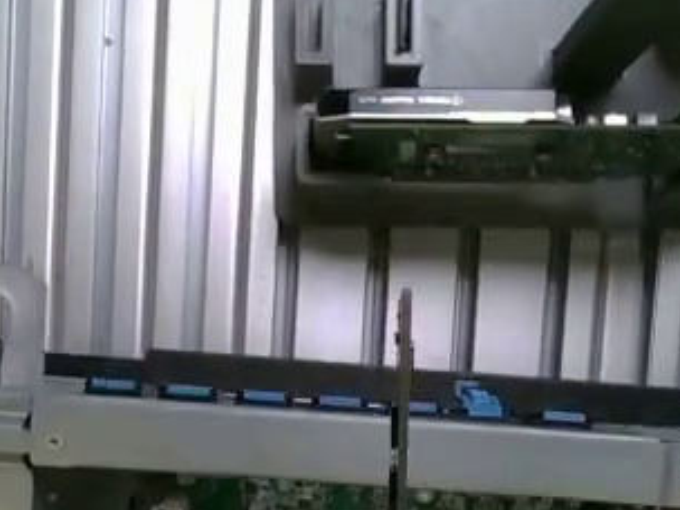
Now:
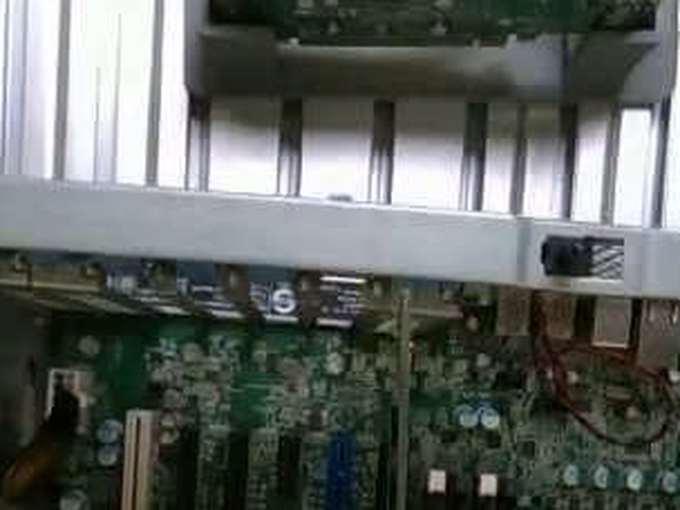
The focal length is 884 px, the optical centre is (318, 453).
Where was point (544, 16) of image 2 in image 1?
[638, 166]
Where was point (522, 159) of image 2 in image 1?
[603, 282]
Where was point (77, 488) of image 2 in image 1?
out of view
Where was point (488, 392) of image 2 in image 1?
out of view
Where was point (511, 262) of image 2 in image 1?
[656, 484]
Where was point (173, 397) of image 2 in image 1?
out of view
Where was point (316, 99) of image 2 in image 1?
[403, 228]
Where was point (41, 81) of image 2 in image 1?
[134, 213]
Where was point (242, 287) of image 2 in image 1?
hidden
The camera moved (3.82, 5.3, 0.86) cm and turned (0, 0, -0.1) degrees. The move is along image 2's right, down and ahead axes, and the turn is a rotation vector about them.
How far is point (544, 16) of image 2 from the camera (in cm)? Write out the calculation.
Same point in image 1: (638, 166)
Lens distortion: small
Without the rotation = (638, 166) rotated by (0, 0, 0.1) degrees = (639, 167)
Parallax in y = 167 - 16 = 151 px
Pixels from centre = 167 - 453 = -286 px
Depth = (focal length × move down - pixels from centre × move ahead) / parallax = (884 × 5.3 - (-286) × 0.86) / 151 = (4685.2 - (-245.96)) / 151 = 4931.16 / 151 = 32.7 cm
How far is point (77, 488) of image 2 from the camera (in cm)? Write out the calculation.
Same point in image 1: out of view, so can't triangulate
Estimated depth ≈ 36.4 cm
